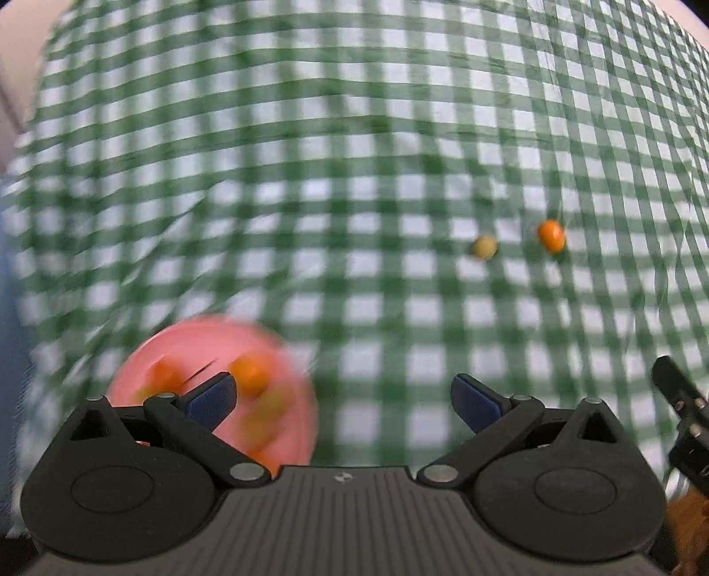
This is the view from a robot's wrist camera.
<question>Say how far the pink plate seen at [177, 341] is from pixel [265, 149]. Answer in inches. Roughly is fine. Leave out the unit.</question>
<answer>11</answer>
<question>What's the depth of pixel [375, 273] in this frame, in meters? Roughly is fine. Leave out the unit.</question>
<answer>0.36</answer>
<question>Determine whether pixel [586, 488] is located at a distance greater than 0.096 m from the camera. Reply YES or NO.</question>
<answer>NO.</answer>
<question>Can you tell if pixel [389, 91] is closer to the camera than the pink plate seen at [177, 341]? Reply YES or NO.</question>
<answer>NO.</answer>
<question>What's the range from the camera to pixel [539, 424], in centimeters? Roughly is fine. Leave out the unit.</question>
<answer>8</answer>
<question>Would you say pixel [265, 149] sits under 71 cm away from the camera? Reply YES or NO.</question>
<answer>YES.</answer>
